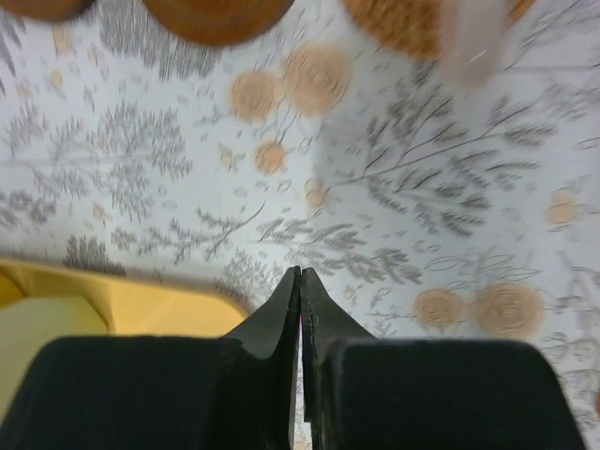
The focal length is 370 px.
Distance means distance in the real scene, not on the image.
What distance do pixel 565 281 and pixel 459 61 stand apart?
0.139 m

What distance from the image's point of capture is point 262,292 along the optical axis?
26.0 centimetres

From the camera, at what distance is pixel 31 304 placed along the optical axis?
10.56 inches

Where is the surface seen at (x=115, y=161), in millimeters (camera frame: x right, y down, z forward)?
(-134, -48, 261)

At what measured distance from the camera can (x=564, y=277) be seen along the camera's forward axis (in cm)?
20.9

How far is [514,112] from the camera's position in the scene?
7.62 inches

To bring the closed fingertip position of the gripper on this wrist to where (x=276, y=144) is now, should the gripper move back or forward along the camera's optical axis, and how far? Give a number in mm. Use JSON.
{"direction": "forward", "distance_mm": 80}

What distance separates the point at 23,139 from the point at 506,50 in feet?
1.081

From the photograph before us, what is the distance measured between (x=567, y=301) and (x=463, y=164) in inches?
4.01

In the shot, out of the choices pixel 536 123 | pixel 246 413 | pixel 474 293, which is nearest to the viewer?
pixel 246 413

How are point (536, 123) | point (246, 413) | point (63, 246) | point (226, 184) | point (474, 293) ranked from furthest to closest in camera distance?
point (63, 246)
point (226, 184)
point (474, 293)
point (536, 123)
point (246, 413)

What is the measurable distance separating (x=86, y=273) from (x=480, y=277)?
0.937 ft

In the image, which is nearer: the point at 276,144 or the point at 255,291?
the point at 276,144

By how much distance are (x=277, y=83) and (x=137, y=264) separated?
0.562ft

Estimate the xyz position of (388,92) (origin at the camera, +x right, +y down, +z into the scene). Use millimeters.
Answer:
(48, -77, 206)

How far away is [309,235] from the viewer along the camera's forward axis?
0.788 feet

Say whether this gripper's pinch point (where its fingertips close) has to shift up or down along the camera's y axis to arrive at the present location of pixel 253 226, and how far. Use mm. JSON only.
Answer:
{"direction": "up", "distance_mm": 21}

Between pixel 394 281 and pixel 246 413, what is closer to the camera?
pixel 246 413

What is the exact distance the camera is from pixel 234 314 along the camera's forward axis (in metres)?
0.267

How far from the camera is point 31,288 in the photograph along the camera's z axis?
1.011 ft

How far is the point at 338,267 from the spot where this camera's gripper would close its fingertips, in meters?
0.095

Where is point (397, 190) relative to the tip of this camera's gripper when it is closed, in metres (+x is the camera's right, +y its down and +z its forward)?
(0.057, -0.042, 0.070)

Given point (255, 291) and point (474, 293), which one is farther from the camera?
point (255, 291)

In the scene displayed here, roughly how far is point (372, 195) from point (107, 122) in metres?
0.189

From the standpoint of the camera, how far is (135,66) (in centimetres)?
23.8

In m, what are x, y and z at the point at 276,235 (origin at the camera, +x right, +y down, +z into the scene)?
(-0.018, 0.004, 0.246)

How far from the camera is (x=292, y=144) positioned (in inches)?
8.94
